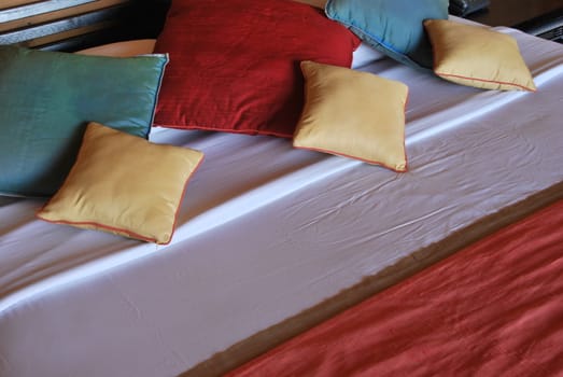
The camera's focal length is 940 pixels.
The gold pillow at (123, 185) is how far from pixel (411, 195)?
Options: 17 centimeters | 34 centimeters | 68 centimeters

68 centimeters

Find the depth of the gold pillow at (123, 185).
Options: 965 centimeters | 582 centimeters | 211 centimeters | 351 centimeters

211 centimeters

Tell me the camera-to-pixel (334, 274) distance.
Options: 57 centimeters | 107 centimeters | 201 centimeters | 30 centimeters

201 centimeters

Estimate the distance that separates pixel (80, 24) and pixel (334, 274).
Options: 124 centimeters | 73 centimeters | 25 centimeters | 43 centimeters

124 centimeters

